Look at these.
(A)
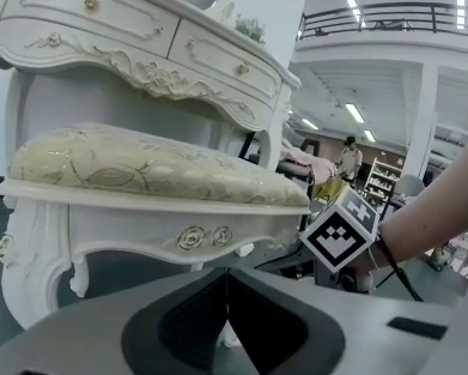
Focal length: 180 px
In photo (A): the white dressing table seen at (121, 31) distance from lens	27.1 cm
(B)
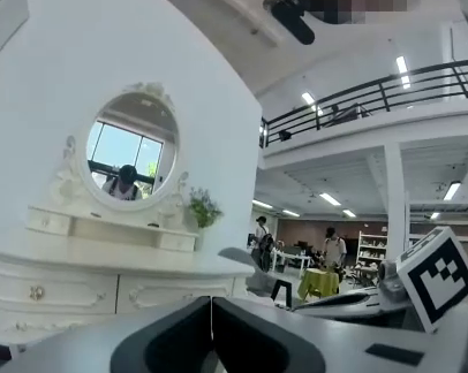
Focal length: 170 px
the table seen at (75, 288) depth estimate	26.8 cm
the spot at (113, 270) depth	33.6 cm
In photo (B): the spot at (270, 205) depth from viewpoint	579.6 cm
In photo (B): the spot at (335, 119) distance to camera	313.9 cm
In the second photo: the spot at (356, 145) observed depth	259.8 cm
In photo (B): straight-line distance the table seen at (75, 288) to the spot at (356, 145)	344.6 cm
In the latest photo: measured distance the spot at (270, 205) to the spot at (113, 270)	568.2 cm
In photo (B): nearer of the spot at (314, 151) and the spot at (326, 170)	the spot at (314, 151)
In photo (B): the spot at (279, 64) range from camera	430.0 cm
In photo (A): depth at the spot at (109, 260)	48.6 cm
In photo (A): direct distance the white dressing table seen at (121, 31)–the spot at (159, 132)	50.6 cm
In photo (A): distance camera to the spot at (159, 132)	76.0 cm
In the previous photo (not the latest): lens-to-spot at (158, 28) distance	31.4 cm
